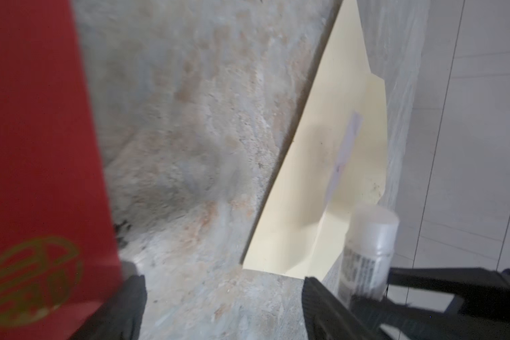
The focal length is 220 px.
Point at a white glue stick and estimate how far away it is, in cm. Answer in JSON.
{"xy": [371, 232], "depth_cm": 12.6}
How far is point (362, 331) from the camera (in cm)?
6.5
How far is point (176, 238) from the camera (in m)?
0.107
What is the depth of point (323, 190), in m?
0.211
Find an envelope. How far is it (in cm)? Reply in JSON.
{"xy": [302, 227], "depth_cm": 19.0}
